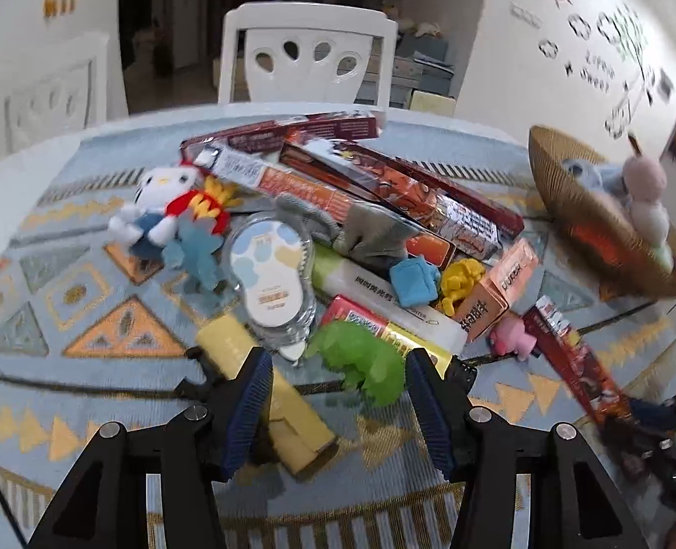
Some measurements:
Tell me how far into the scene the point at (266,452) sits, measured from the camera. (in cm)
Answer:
10.9 cm
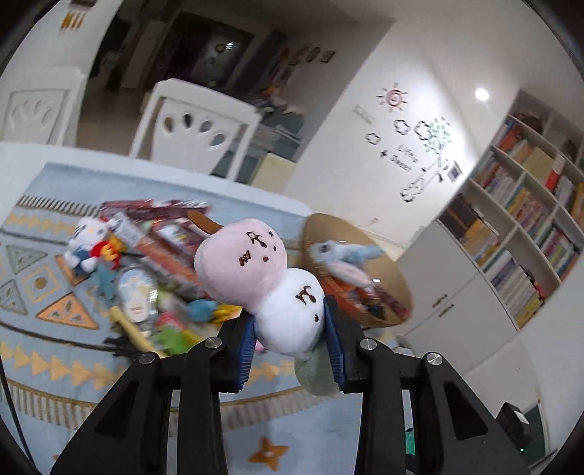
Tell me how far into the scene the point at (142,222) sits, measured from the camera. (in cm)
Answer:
24.9 cm
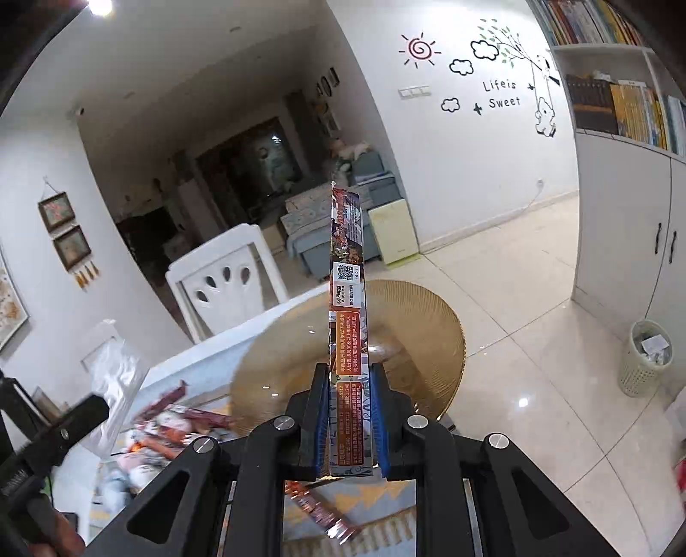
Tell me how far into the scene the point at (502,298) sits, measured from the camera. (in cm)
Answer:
136.8 cm
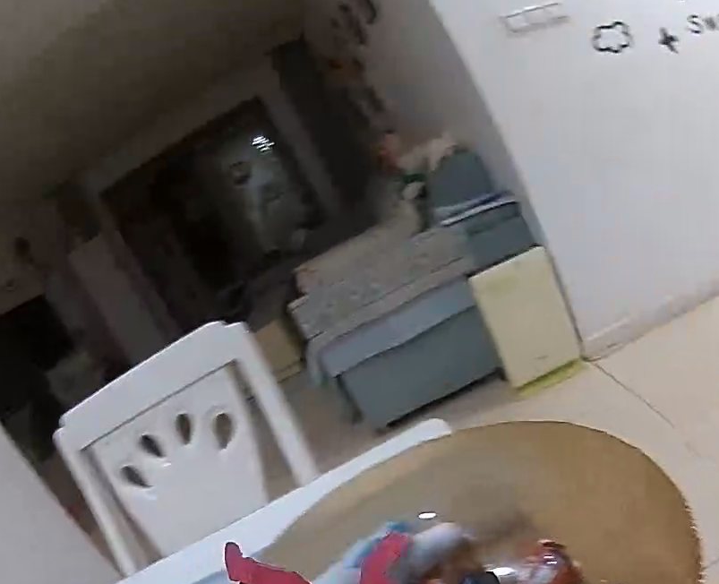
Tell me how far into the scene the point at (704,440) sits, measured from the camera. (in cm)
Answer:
130.7 cm
